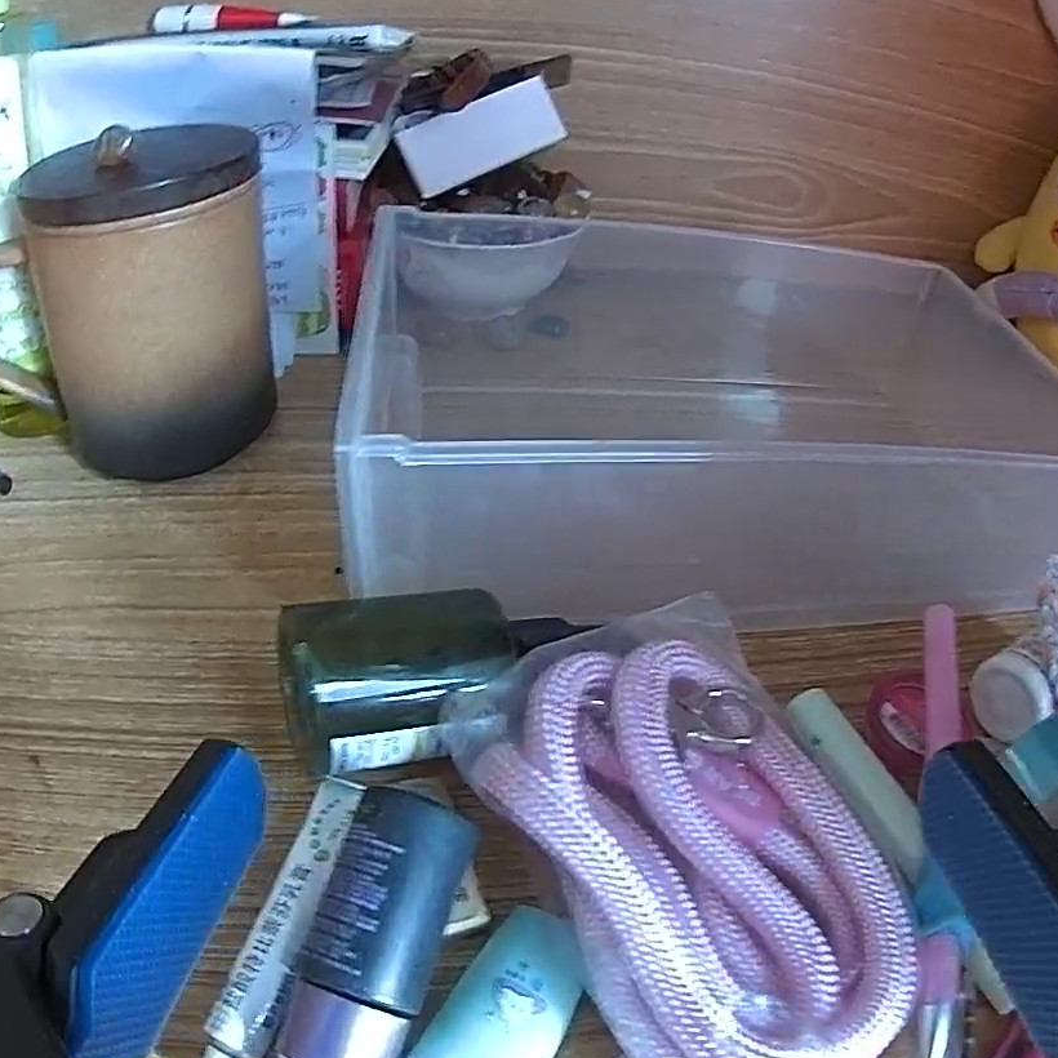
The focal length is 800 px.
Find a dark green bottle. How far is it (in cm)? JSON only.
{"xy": [387, 658], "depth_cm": 16.9}
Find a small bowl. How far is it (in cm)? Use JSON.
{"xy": [484, 265], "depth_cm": 32.0}
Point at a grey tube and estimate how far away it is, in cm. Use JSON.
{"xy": [361, 942], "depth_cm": 12.7}
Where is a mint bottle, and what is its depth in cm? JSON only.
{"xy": [478, 1032], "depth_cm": 13.3}
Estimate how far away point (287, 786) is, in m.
0.185
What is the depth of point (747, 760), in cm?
18.4
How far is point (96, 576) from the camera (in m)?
0.225
